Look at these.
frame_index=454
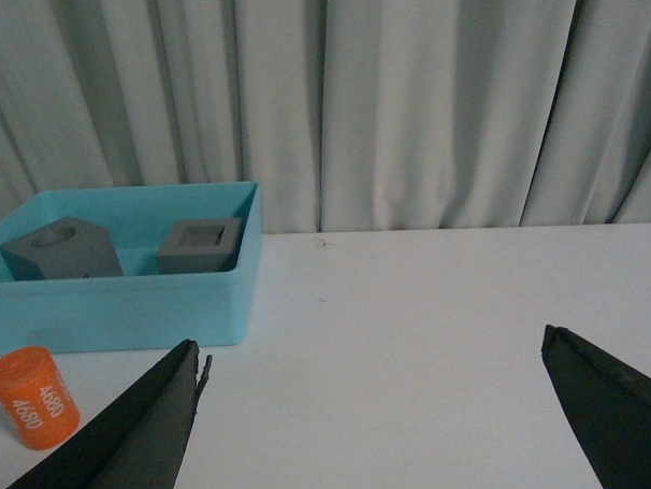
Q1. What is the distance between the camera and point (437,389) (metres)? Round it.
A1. 0.42

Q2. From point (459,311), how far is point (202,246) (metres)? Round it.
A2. 0.32

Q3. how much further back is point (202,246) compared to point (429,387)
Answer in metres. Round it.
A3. 0.07

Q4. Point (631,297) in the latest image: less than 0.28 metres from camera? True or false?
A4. false

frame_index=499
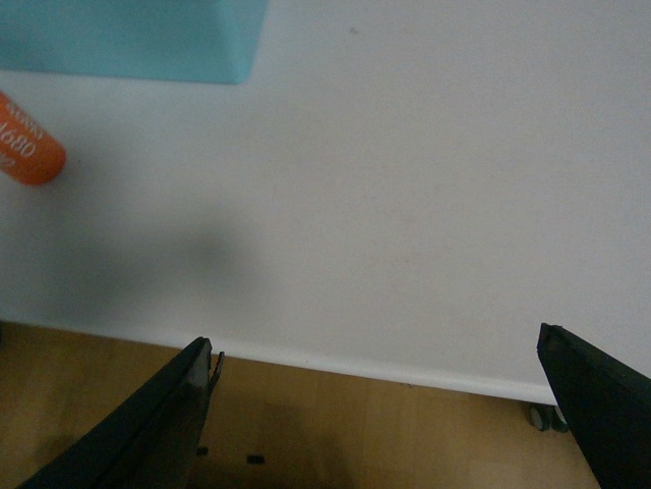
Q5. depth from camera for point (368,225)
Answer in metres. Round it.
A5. 0.32

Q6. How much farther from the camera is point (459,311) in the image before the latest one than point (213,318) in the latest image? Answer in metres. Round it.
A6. 0.24

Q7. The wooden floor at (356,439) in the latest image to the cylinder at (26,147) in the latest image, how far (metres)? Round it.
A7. 0.90

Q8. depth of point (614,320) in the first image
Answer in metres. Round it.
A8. 0.51

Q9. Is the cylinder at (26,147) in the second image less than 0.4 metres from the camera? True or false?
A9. true

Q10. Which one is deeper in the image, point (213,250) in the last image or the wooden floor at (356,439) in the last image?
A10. wooden floor at (356,439) in the last image

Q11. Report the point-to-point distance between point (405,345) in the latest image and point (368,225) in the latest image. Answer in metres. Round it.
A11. 0.09

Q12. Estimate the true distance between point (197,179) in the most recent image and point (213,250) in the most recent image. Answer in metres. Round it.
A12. 0.07

